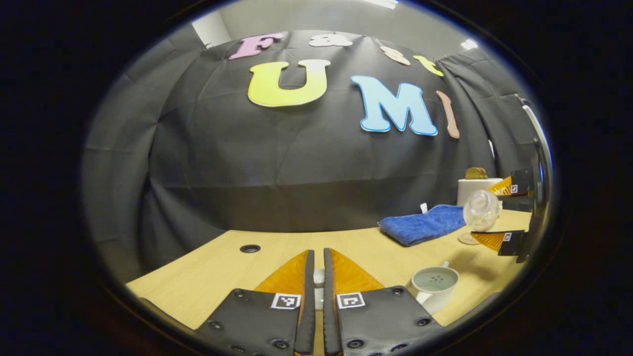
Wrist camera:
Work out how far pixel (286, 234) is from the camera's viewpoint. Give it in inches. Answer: 20.2in
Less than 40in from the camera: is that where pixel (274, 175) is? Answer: Yes
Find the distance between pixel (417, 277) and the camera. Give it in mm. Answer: 132mm
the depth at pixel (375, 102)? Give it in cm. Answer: 53.5cm
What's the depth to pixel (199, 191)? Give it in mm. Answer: 489mm
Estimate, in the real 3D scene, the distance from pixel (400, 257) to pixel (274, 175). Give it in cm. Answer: 46.3cm
